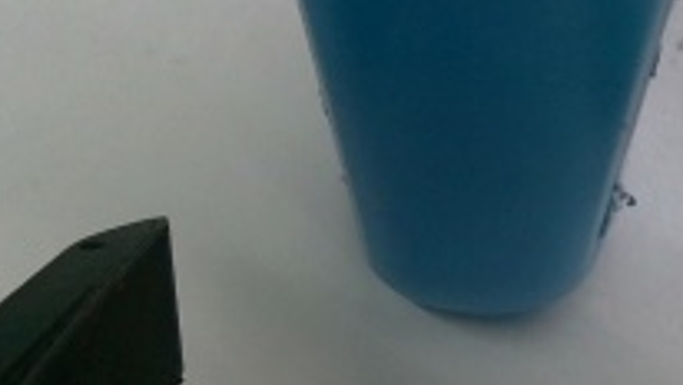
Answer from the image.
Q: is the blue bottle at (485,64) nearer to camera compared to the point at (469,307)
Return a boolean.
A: true
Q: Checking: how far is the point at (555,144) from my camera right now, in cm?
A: 7.7 centimeters, roughly.
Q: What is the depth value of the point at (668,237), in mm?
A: That's 130 millimeters.
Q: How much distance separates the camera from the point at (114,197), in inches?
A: The camera is 6.1 inches from the point at (114,197).
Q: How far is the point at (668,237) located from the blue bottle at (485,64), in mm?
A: Somewhere around 81 millimeters.
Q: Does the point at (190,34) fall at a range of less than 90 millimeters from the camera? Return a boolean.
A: false
